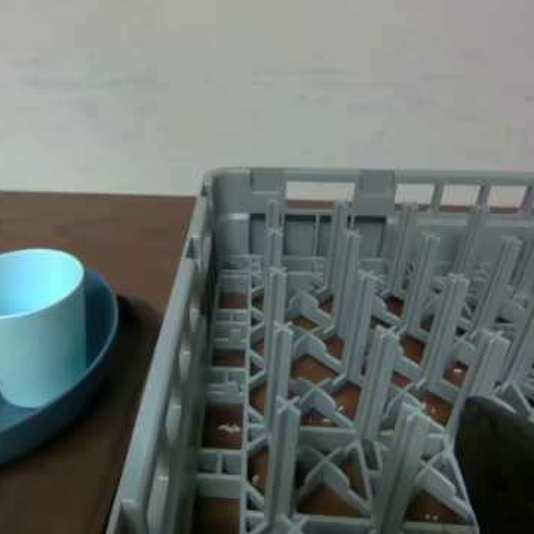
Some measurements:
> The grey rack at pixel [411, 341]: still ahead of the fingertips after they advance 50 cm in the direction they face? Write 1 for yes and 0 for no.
0
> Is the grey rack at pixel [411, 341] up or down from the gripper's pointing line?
down
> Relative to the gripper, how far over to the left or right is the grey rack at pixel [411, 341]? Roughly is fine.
right by 14 cm
